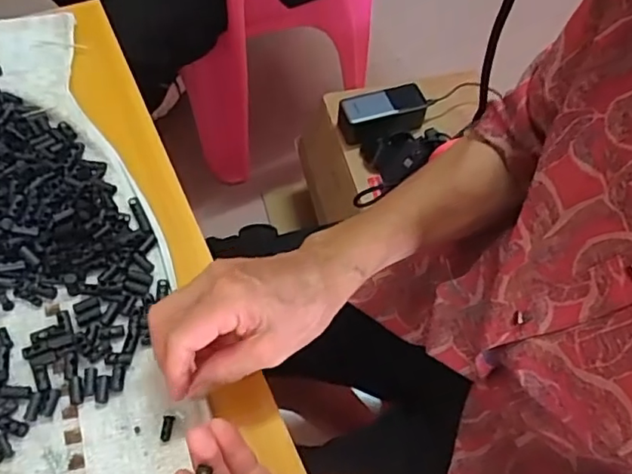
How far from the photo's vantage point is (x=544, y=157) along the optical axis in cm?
36.7

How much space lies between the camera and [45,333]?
1.363 feet

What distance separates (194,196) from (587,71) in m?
0.850

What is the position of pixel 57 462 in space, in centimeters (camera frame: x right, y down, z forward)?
(-17.0, 14.8, 37.5)

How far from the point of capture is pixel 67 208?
0.451 m

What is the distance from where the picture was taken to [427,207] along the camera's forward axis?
0.425m

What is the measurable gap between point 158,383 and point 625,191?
321 millimetres

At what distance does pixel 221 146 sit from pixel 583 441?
823mm

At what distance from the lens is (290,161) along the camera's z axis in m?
1.151

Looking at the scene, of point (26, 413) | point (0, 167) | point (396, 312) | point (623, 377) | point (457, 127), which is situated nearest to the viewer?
point (623, 377)

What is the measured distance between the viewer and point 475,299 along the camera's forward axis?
1.568 feet

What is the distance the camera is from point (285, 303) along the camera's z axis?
0.352 metres

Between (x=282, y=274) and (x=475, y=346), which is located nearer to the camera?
(x=282, y=274)

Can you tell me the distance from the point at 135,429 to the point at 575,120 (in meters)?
0.348

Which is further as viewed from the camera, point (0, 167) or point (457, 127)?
point (457, 127)

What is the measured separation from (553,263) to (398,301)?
186mm

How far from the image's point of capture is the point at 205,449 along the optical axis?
324 millimetres

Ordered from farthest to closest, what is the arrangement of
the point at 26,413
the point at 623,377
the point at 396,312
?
the point at 396,312 > the point at 26,413 > the point at 623,377

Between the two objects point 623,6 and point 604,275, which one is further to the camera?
point 604,275

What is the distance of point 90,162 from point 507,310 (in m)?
0.361

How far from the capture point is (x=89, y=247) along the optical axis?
44.5 cm

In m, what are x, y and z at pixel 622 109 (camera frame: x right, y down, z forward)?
(0.170, -0.071, 0.317)

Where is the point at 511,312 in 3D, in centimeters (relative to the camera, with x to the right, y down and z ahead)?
(13.4, 5.2, 39.0)
